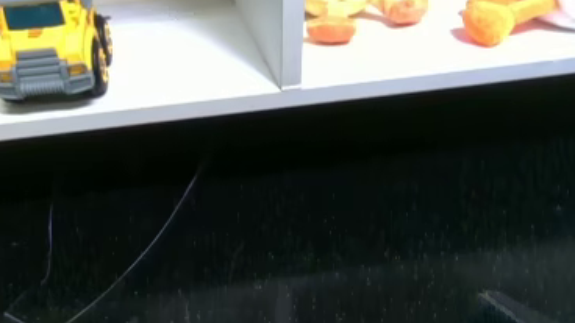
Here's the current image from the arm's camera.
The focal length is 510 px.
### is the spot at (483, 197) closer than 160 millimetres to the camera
No

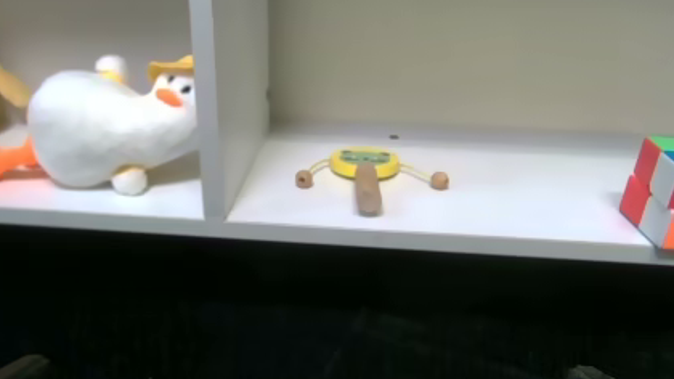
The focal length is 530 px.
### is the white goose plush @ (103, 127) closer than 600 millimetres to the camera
Yes

